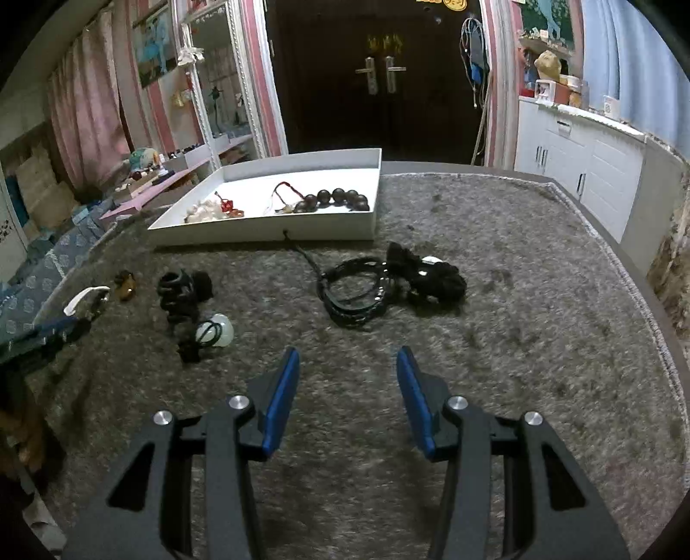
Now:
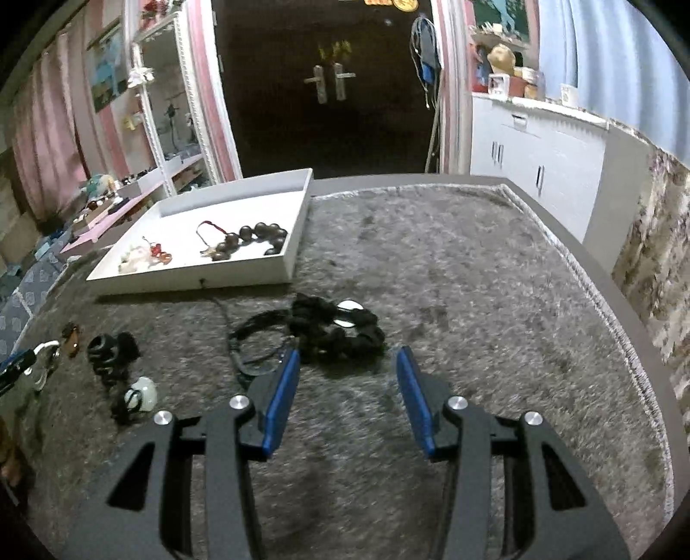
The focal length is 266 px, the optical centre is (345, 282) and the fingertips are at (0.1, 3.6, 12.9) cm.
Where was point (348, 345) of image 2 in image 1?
[439, 288]
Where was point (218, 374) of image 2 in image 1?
[307, 311]
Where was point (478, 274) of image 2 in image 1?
[534, 250]
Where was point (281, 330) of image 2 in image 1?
[370, 276]
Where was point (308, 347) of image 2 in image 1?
[398, 291]
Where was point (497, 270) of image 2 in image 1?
[549, 250]
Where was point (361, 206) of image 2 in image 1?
[428, 186]
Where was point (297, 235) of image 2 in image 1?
[377, 201]
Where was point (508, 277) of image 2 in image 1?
[558, 256]
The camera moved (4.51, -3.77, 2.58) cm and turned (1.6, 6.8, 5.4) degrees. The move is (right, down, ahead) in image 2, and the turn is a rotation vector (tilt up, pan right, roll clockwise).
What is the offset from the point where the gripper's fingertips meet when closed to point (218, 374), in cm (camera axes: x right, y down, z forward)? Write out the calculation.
In image 1: (307, 311)
Lens distortion: too large to triangulate
Estimated depth ≈ 17.9 cm
Right of the camera ≈ -9.8 cm
Down from the camera ≈ 7.0 cm
From the fingertips = (right, down, depth) - fingertips = (-9.8, 7.0, 17.9) - (0.1, 3.6, 12.9) = (-9.9, 3.4, 5.0) cm
Between the fingers? no
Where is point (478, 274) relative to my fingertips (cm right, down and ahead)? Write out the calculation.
In image 1: (534, 250)
Lens distortion: too large to triangulate
Estimated depth ≈ 23.2 cm
Right of the camera ≈ 12.6 cm
Down from the camera ≈ -0.8 cm
From the fingertips = (right, down, depth) - fingertips = (12.6, -0.8, 23.2) - (0.1, 3.6, 12.9) = (12.5, -4.4, 10.3) cm
Between the fingers? no
